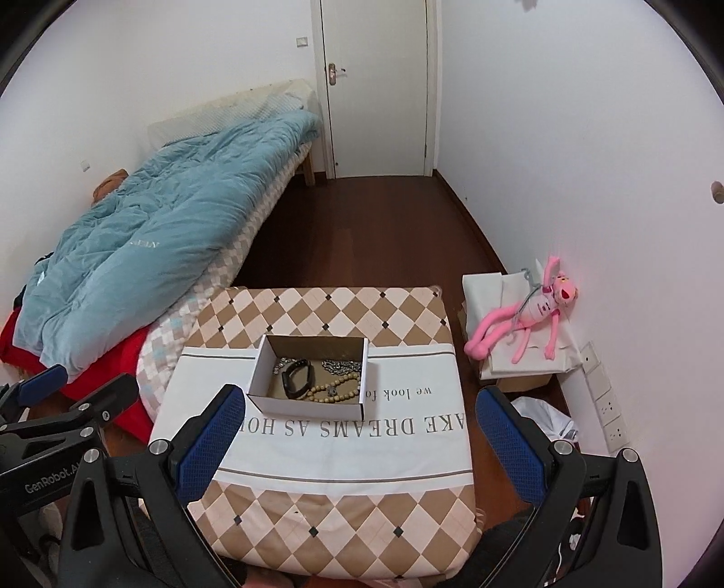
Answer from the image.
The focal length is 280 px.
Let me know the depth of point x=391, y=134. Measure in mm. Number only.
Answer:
1969
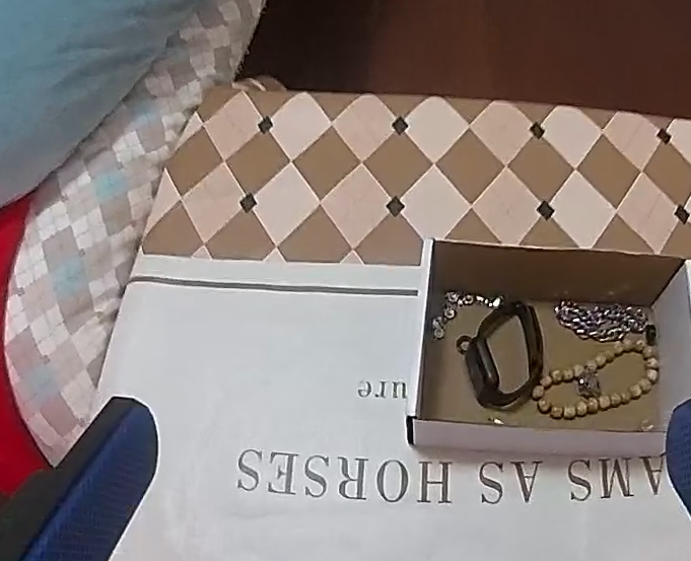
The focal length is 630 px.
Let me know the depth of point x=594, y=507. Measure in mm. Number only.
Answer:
373
